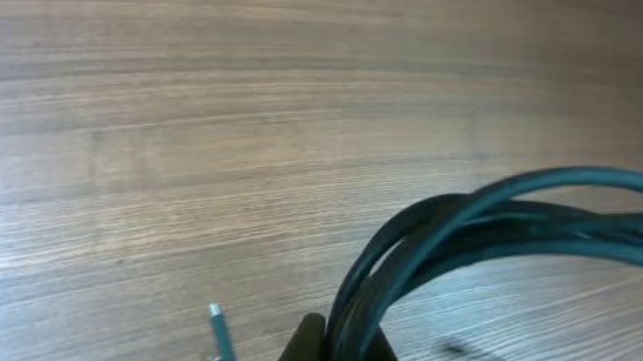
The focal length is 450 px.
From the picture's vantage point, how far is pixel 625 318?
51.4cm

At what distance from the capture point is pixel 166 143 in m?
0.372

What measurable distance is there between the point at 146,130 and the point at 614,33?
0.653m

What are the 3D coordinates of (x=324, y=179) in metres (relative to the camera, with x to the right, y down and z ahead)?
(0.004, -0.001, 0.415)

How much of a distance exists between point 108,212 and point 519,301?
40.3cm

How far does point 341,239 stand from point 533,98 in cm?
31.7

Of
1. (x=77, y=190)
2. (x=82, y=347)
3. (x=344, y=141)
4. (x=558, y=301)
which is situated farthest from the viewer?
(x=558, y=301)

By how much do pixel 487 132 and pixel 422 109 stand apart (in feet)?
0.287

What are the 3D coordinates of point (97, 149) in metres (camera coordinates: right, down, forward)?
(-0.173, -0.024, 0.353)

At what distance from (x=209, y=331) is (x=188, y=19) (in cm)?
26.7

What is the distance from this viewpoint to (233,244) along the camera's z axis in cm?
37.3

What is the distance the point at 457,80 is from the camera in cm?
50.1

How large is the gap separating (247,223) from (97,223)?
11.3 centimetres

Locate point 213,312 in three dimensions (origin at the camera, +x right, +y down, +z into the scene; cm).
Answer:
(-8.5, 10.3, 35.5)

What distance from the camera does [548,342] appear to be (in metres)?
0.465

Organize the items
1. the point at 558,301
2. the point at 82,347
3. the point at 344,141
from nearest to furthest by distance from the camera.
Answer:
the point at 82,347, the point at 344,141, the point at 558,301

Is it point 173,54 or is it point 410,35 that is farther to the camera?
point 410,35

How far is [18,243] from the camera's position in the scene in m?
0.321

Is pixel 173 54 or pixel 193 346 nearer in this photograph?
pixel 193 346

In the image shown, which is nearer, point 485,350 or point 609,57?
point 485,350

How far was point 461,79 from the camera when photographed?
19.84 inches

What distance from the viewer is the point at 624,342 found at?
1.654ft

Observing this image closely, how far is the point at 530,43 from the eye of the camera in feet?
1.840
